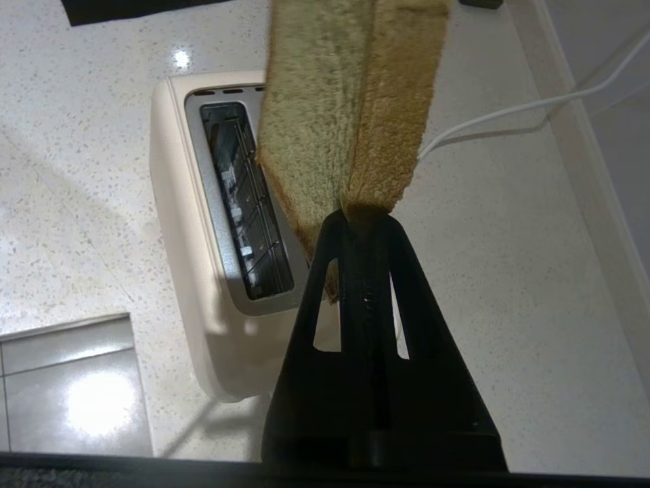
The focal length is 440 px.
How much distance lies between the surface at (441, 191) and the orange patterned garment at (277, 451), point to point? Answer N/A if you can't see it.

N/A

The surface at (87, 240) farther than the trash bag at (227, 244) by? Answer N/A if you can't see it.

N/A

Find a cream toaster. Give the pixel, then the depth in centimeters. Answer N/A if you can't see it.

(200, 271), 26.0 cm

